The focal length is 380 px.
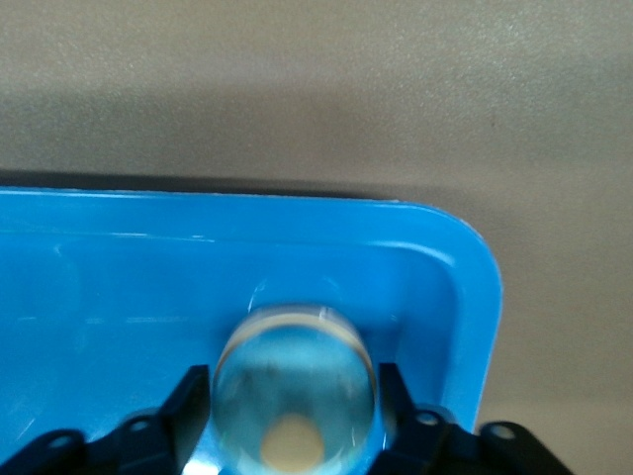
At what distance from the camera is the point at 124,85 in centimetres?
12.8

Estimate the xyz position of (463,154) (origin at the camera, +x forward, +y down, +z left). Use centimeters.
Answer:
(13.6, -3.0, -5.2)

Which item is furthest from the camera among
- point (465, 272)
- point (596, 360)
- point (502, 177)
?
point (596, 360)

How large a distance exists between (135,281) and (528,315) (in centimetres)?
16.2

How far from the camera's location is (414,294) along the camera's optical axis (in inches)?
5.88

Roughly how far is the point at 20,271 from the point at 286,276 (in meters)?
0.105

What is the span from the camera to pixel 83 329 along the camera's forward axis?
0.159 m

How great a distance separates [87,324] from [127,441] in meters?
0.073

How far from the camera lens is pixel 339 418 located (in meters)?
0.123

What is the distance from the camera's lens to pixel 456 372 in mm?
131

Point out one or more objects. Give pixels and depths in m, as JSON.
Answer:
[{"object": "blue bell", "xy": [295, 391], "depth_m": 0.121}]

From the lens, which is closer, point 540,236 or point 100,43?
point 100,43

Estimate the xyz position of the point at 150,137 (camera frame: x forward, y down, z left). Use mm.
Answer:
(134, -36, 59)

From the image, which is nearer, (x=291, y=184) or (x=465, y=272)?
(x=465, y=272)

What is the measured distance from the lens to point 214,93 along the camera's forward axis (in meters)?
0.129

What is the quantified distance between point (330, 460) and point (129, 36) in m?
0.153

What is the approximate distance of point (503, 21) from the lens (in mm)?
121

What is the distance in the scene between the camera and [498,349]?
0.166 meters
